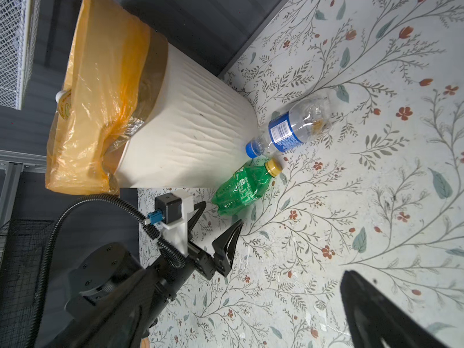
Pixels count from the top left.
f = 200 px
- Is the width of the green plastic bottle under 20 centimetres? Answer in JSON.
- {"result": true}
- what's the camera-frame offset from the green plastic bottle at (246, 186) to the yellow cap at (273, 167) (left/right, up/down, forward/back)? Report lengths in cm. Use signs: + is right and down and forward. Answer in JSON.
- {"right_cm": 4.9, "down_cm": -3.4, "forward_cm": -2.1}
- If the blue cap at (250, 151) marks the destination, how far should the yellow cap at (273, 167) travel left/right, up/down and forward/back as the camera sees it? Report lengths in cm. Positive means right and down and forward. Answer in JSON.
- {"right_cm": -4.2, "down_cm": -2.9, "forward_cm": 2.3}
